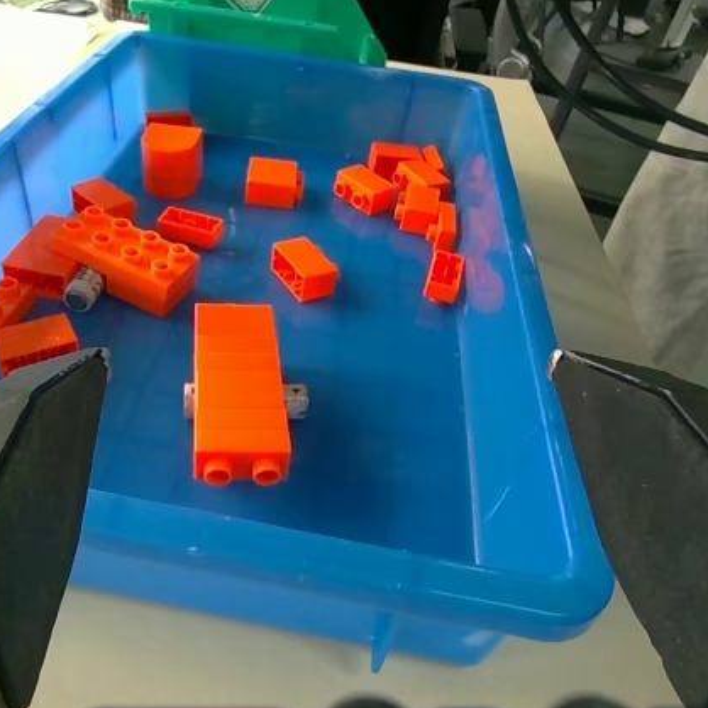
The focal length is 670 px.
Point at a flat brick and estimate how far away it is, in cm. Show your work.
Pixel: (239, 393)
Edge pixels: (188, 397), (284, 389)
Apparent size = √((284 - 188)² + (397 - 389)²) = 96 px
Physical size ≈ 3.2 cm
Depth = focal length × physical size / apparent size = 670 × 3.2 / 96 = 22.3 cm
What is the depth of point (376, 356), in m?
0.286
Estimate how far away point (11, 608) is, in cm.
6.8
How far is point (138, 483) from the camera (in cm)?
22.7
